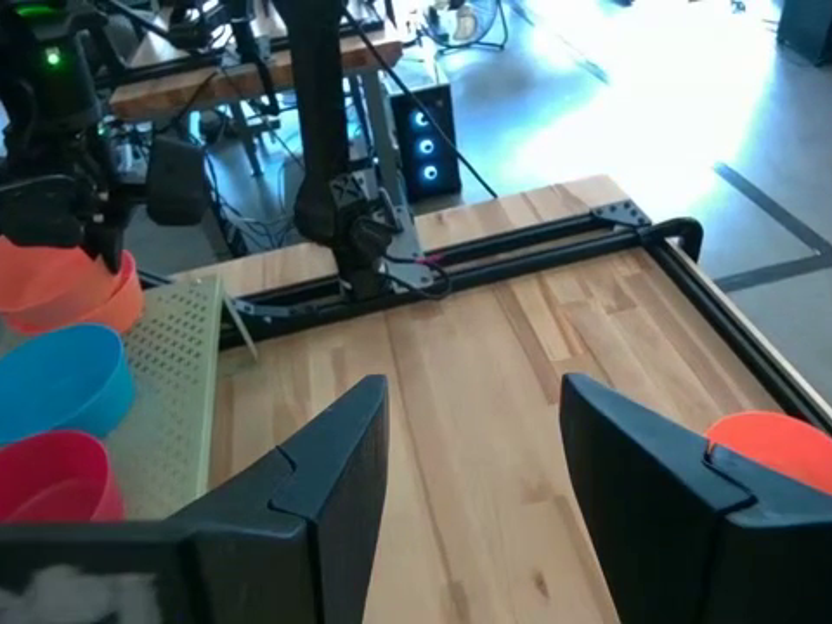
<question>How far do the fingertips need to slide left or right to match up with the pale perforated rack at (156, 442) (centimetres)? Answer in a sentence.</question>
<answer>The sideways correction needed to align the end effector with the pale perforated rack is 22.5 cm left.</answer>
<question>How far up or down in the gripper frame must the TCP shift to be aligned with the pale perforated rack (centimetres)? Answer in a sentence.</question>
<answer>The up/down offset of the pale perforated rack from the tool axis, in the gripper's frame, is 19.2 cm down.</answer>
<question>Robot self-check: advance 40 cm in gripper direction; still short of the pale perforated rack? (Y/N)</question>
<answer>N</answer>
